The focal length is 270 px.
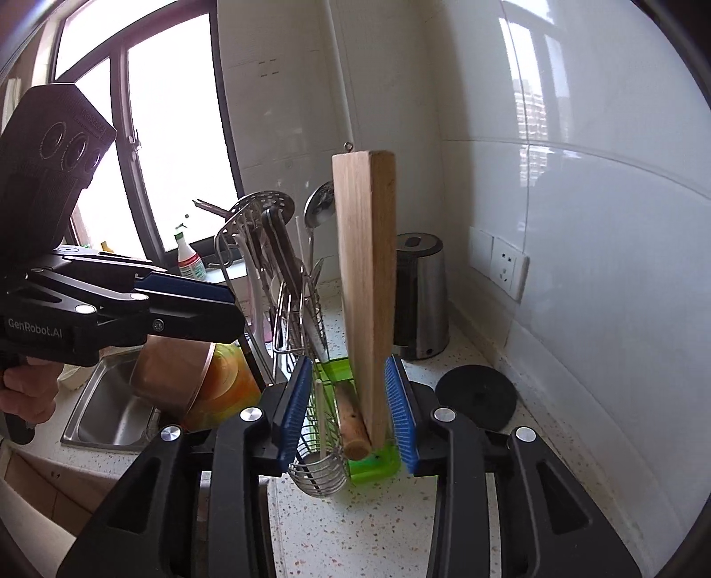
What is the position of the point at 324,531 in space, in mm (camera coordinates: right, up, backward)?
(-37, -335, -284)

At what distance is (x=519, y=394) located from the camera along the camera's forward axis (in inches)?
16.52

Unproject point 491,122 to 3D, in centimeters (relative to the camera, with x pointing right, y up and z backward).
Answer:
(23.4, 29.1, -34.0)

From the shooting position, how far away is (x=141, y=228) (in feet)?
2.376

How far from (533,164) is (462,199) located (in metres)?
0.219

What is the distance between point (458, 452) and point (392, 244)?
0.143m

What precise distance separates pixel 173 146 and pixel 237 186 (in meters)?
0.285

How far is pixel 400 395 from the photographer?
0.092 meters

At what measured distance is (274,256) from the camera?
0.979 ft

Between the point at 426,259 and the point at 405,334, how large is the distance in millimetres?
149

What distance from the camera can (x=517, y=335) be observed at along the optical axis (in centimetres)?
43.3

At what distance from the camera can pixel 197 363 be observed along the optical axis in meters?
0.499

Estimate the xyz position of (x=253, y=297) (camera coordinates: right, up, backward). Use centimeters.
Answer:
(-10.1, 0.0, -27.3)

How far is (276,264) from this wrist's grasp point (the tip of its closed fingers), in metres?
0.208

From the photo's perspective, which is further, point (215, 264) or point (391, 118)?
point (215, 264)

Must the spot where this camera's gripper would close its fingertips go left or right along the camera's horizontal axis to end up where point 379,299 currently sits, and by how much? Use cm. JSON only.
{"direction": "right", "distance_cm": 2.1}

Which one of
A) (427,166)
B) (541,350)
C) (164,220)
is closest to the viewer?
(541,350)

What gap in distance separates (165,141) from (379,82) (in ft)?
2.324

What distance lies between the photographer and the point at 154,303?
94 mm

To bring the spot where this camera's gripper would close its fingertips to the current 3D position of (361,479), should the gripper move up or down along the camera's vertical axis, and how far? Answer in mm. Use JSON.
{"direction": "down", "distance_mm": 225}

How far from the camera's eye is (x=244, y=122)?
564 mm

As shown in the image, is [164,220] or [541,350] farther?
[164,220]

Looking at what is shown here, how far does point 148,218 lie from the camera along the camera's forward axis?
0.734m

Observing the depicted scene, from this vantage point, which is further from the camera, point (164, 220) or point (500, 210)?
point (164, 220)

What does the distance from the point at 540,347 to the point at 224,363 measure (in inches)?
24.28

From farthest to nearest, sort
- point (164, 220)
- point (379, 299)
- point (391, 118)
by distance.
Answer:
point (164, 220)
point (391, 118)
point (379, 299)

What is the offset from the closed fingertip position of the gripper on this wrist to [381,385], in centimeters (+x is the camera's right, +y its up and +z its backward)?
(2.8, -4.6, -12.2)
